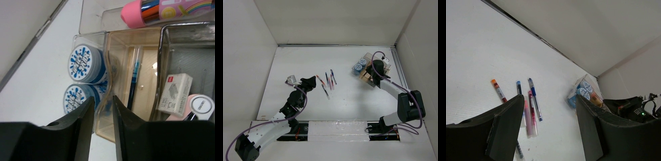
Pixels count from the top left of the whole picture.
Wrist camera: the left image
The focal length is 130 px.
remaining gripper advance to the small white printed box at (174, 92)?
19 mm
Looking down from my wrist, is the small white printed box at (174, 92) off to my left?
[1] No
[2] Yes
1
